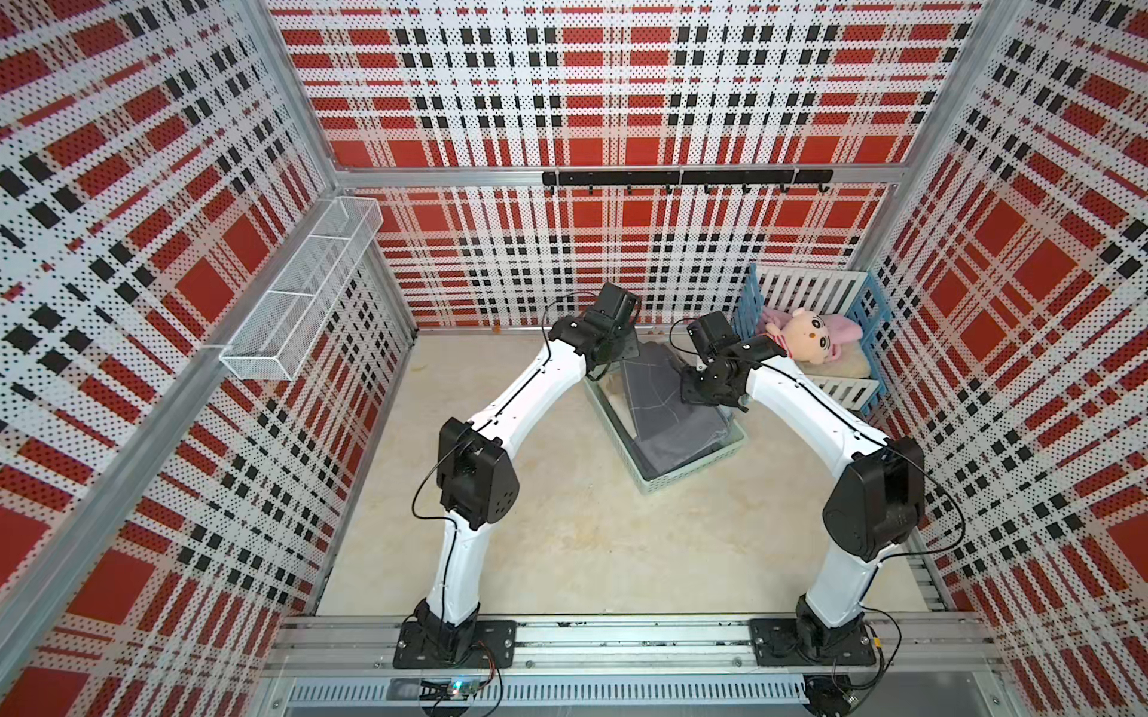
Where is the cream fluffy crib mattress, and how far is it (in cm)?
(853, 359), 105.2 cm
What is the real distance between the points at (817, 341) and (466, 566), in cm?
84.5
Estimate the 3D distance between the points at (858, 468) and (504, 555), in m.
0.657
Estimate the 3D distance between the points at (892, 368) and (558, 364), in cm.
82.5
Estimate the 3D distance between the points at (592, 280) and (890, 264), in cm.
71.0
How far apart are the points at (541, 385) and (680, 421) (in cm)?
39.1
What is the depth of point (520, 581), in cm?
82.1
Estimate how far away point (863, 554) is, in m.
0.493
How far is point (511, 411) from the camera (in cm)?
55.6
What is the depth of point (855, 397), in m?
1.029
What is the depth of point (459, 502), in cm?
56.3
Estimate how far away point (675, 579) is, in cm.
81.8
